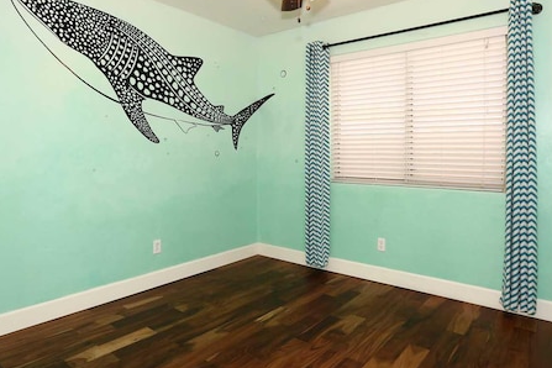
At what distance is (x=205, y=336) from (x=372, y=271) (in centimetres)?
163

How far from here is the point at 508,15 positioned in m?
2.52

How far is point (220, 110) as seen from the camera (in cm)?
371

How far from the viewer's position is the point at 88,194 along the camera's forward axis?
2803 millimetres

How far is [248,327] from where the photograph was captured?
8.26ft

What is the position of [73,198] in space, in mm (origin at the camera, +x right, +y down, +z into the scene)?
(-1475, 96, 2731)

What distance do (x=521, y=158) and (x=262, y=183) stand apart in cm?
252

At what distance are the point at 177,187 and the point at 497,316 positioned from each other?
277cm

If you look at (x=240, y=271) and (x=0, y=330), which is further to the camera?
(x=240, y=271)

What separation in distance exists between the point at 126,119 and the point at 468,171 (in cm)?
278

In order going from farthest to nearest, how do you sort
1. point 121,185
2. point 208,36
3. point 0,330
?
point 208,36 > point 121,185 > point 0,330

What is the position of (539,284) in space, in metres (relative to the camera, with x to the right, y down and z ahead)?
(1.87, 0.71, 2.54)

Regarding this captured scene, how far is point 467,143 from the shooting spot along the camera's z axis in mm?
2789

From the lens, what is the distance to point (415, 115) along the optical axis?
3019 millimetres

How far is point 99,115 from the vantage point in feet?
9.26

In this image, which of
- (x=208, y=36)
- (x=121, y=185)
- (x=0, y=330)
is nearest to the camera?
(x=0, y=330)

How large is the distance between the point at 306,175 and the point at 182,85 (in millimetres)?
1469

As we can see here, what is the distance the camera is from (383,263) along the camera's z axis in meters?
3.28

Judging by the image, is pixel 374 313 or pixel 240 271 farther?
pixel 240 271

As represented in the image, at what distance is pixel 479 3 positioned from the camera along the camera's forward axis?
264 centimetres

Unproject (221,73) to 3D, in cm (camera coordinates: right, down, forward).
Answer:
(-56, -115, 371)

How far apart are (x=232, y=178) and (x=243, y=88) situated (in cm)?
100
